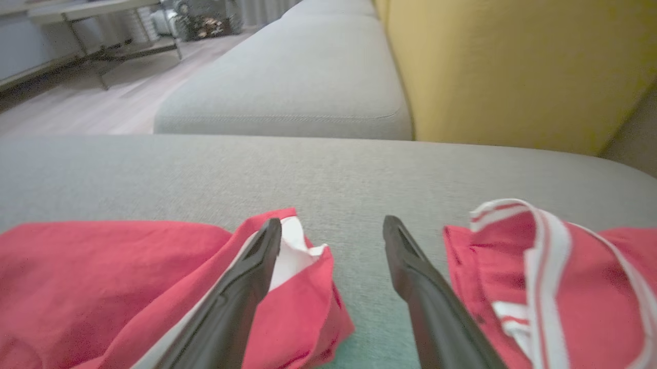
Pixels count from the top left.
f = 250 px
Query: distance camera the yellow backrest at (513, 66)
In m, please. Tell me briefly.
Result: About 0.335m.
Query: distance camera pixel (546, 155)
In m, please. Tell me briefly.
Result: About 0.326m.
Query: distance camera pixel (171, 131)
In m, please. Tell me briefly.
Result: About 0.519m.
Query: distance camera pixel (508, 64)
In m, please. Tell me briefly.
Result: About 0.335m.
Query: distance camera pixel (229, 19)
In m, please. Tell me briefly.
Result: About 2.695m.
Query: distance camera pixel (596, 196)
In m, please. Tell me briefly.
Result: About 0.253m.
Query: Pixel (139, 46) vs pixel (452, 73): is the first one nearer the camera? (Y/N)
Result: N
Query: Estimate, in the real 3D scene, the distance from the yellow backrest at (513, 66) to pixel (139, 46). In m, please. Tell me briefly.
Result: approx 3.378m
